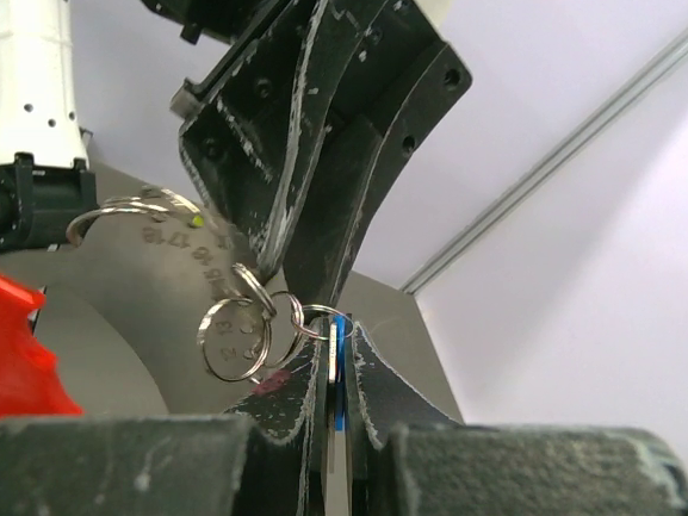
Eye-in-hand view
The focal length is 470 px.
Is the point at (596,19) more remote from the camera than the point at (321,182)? Yes.
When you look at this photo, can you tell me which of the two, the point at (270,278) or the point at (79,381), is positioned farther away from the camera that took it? The point at (79,381).
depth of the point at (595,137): About 88.7 centimetres.
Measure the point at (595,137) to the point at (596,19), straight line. About 22.2 centimetres.
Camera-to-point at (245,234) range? About 15.1 centimetres.
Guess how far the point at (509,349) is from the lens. About 87.6 centimetres.
